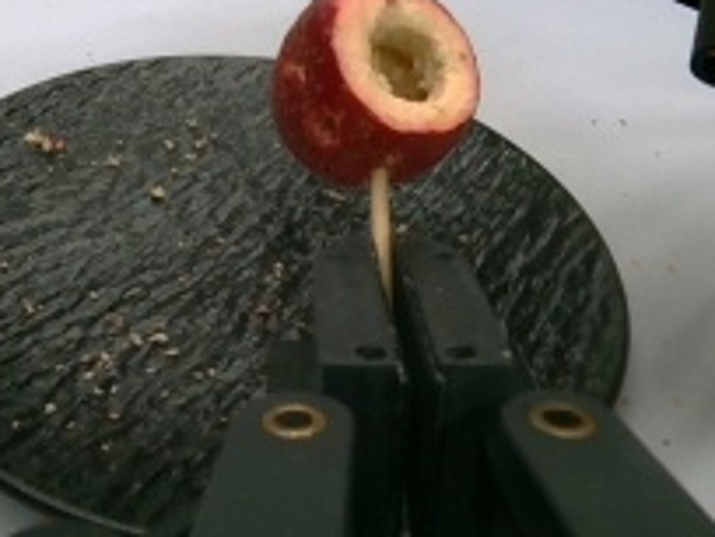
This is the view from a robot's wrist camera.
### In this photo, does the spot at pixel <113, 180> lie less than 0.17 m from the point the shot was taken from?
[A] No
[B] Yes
[A]

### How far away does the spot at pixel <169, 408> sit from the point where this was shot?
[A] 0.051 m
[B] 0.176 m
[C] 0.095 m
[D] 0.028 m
[B]

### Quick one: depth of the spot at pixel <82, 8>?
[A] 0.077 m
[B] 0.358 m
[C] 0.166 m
[B]

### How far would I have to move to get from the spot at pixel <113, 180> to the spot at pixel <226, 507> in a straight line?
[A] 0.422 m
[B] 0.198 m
[B]

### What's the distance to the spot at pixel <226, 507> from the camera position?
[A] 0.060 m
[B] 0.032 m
[A]

